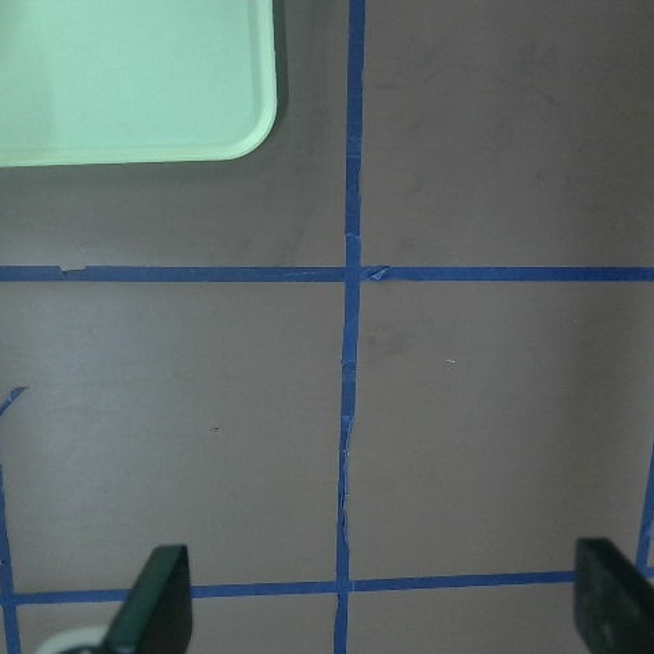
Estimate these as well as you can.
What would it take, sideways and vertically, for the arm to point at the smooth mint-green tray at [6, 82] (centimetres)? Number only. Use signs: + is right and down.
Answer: -20.7, -18.1
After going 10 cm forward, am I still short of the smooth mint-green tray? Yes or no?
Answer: yes
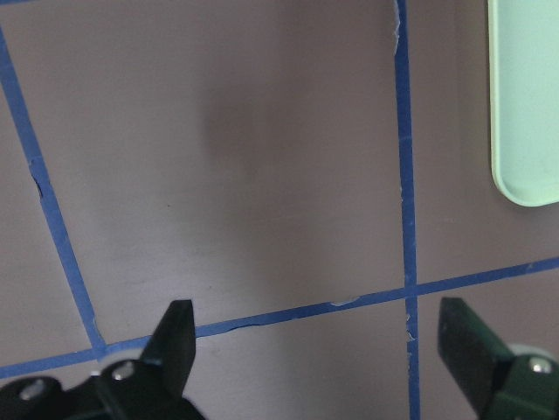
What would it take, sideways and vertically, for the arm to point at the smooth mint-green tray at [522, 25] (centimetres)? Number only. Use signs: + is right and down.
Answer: +14.1, -13.3
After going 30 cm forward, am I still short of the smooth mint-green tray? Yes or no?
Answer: no
